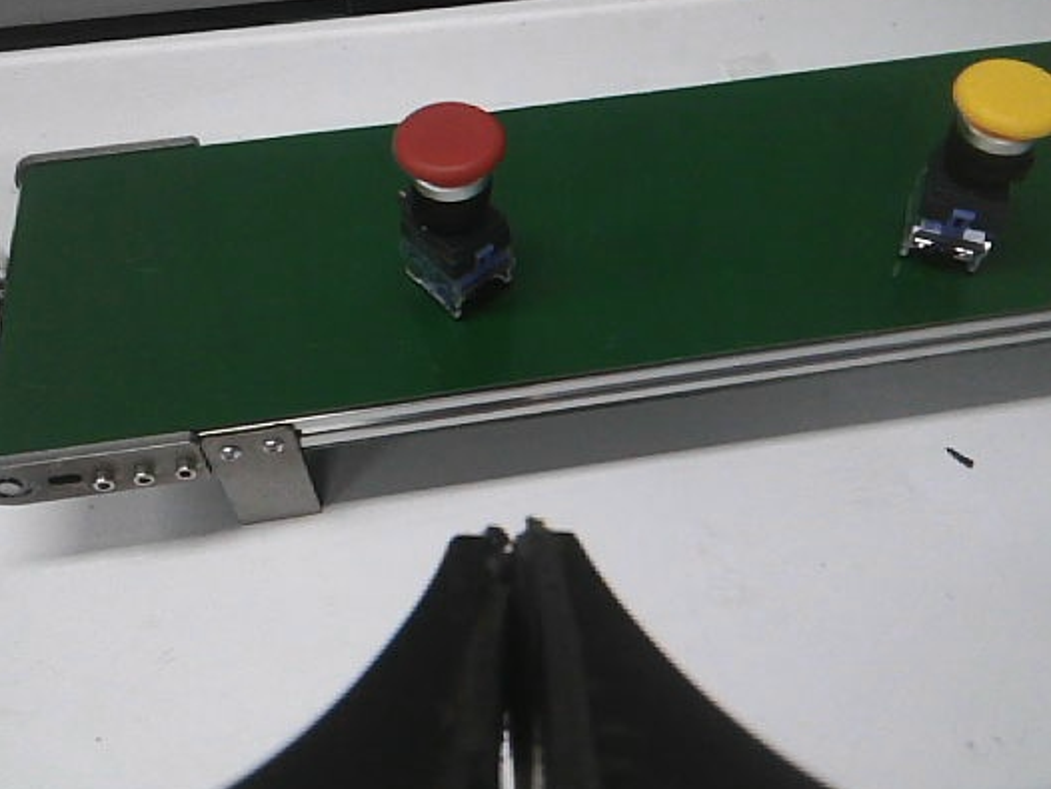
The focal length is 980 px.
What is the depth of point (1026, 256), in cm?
40.4
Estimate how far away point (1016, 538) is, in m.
0.415
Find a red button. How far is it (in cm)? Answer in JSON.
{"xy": [450, 142], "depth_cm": 33.8}
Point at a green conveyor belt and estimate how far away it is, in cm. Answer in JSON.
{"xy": [196, 288], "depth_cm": 39.5}
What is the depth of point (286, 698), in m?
0.376
